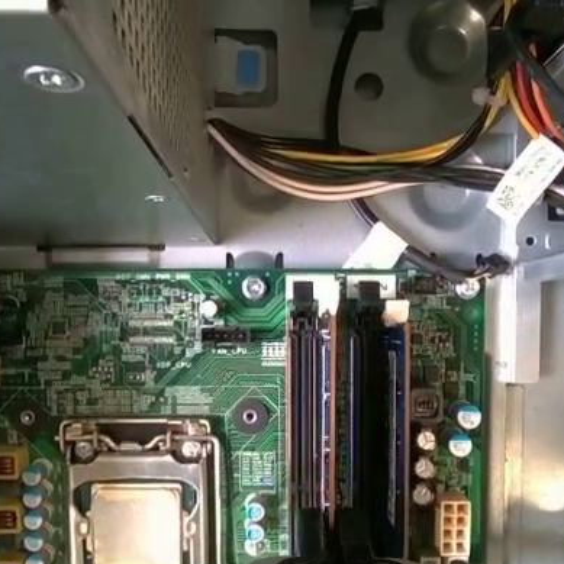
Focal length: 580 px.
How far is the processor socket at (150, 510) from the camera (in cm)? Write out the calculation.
Physical span: about 4.9 cm
Edges: (69, 516), (218, 506)
Span in the image = sqrt((218 - 69)^2 + (516 - 506)^2) = 149 px
Distance = focal length * physical span / span in the image = 580 * 4.9 / 149 = 19.1 cm
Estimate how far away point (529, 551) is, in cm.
21.8
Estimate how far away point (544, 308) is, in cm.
21.2
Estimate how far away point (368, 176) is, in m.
0.190
